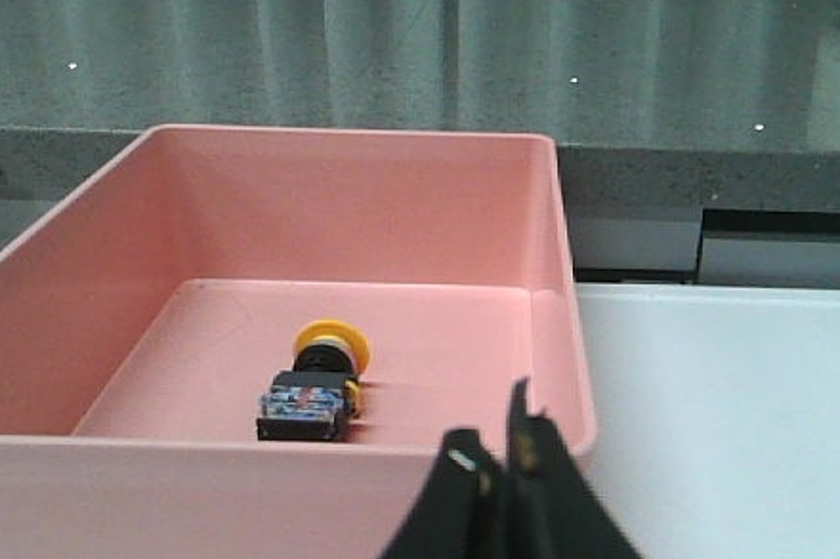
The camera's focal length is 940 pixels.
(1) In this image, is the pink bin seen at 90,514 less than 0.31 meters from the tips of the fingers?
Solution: Yes
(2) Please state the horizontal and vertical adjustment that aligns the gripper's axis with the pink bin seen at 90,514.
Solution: Left: 0.125 meters, then down: 0.110 meters
